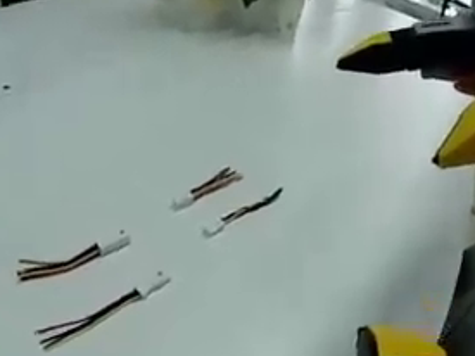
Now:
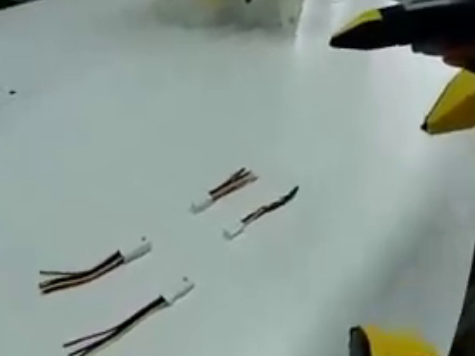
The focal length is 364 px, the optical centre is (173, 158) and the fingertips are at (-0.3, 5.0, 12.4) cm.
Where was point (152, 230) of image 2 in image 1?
[132, 225]
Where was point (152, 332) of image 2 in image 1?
[128, 324]
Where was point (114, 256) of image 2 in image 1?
[92, 248]
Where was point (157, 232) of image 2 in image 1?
[136, 226]
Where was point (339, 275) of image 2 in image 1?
[321, 279]
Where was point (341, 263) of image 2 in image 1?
[324, 267]
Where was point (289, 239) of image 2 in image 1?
[272, 240]
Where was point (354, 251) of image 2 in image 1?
[339, 255]
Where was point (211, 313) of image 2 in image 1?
[190, 310]
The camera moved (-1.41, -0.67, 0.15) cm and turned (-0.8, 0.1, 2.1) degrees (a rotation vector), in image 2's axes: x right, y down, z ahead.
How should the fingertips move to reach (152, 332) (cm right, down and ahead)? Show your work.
Match in image 1: (128, 324)
Lens distortion: too large to triangulate
Depth ≈ 22.0 cm
Right of the camera ≈ -1.4 cm
Down from the camera ≈ 11.5 cm
From the fingertips = (right, down, depth) - fingertips = (-1.4, 11.5, 22.0) - (-0.3, 5.0, 12.4) = (-1.1, 6.5, 9.6) cm
Would the fingertips close on that exact spot? no
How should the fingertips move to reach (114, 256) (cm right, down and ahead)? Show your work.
Match in image 1: (92, 248)
Lens distortion: small
With the camera's turn undone = (92, 248) rotated by (0.8, -0.1, -2.1) degrees = (95, 246)
Disparity in x = 95 - 114 = -19 px
Pixels from centre = 95 - 173 = -78 px
Depth = (focal length · move right - pixels from centre · move ahead) / disparity = (364 · (-1.41) - (-78) · 0.15) / (-19) = (-513.24 - (-11.7)) / (-19) = -501.54 / (-19) = 26.4 cm
Right of the camera ≈ -4.4 cm
Down from the camera ≈ 7.4 cm
From the fingertips = (right, down, depth) - fingertips = (-4.4, 7.4, 26.4) - (-0.3, 5.0, 12.4) = (-4.1, 2.4, 14.0) cm
Would the fingertips close on that exact spot? no
